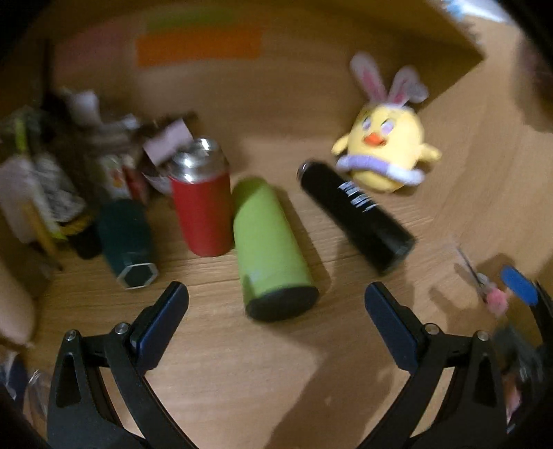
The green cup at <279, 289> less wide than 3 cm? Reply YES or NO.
NO

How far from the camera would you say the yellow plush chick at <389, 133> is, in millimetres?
314 mm

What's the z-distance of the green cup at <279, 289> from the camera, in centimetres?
15.5 cm

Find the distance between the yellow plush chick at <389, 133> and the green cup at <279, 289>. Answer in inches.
13.0 in

